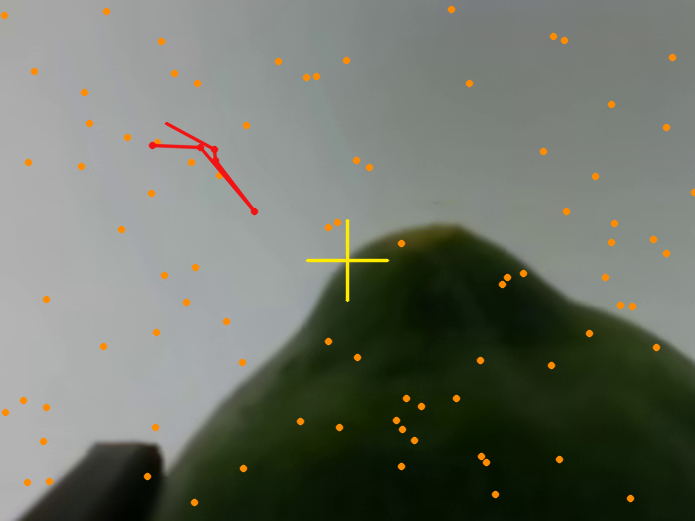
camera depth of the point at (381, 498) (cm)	9
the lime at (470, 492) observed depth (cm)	9
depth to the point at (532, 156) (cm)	19
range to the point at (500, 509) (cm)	9
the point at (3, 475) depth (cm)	22
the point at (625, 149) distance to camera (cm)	19
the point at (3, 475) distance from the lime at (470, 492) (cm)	15
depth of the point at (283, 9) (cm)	19
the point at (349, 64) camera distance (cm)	19
